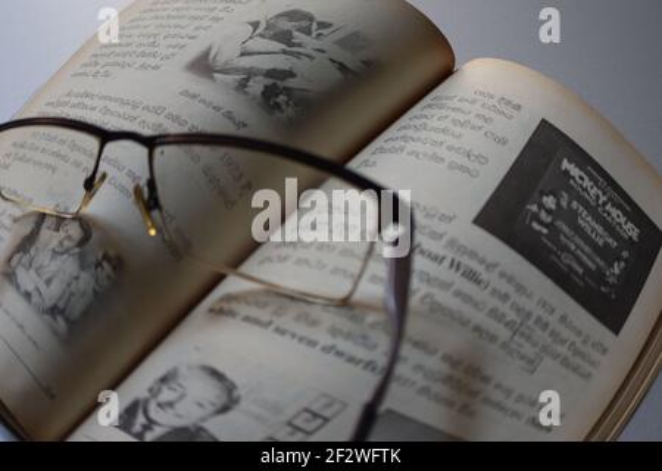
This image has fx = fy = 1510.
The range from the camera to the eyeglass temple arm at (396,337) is 29.9 cm.
